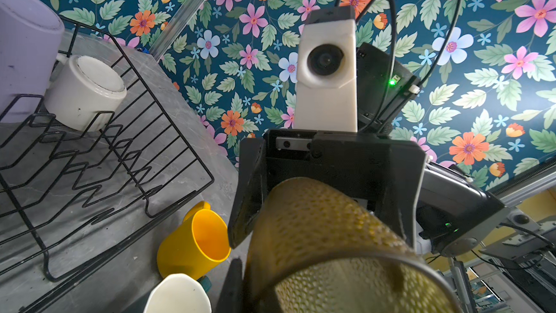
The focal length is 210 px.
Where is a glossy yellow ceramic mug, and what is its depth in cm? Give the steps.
Pixel: (195, 249)
Endpoints: (176, 229), (211, 269)
Size in the image = √((211 - 176)² + (269 - 229)²) = 53 px
Actual size ≈ 7.6 cm
Depth = focal length · actual size / size in the image = 210 · 7.6 / 53 = 30.1 cm
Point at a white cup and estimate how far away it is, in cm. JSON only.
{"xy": [86, 91], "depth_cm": 30.4}
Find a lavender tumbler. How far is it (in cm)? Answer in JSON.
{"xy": [11, 34], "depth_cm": 21.7}
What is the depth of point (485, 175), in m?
0.612
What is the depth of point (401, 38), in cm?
60.5
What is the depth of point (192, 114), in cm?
73.2
